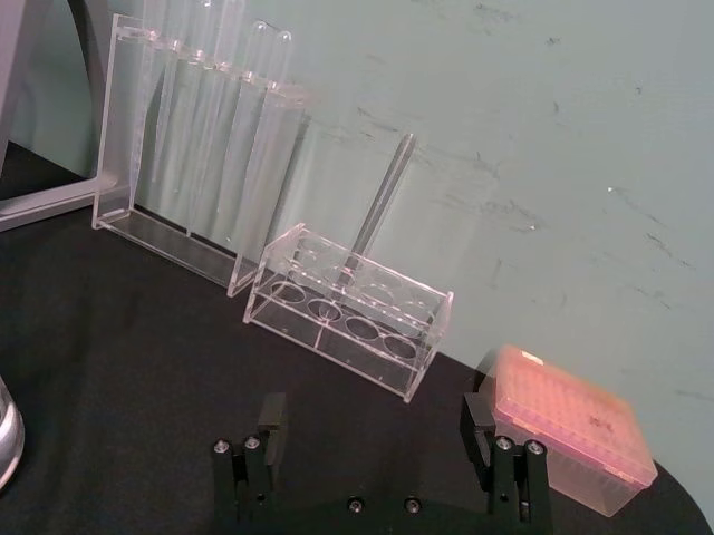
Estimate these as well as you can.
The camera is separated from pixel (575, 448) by 312 mm.
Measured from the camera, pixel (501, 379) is 348 mm away.
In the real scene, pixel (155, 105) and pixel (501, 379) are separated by 390 mm, point to point.
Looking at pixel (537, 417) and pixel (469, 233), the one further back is pixel (469, 233).
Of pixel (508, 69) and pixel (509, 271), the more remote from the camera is pixel (509, 271).
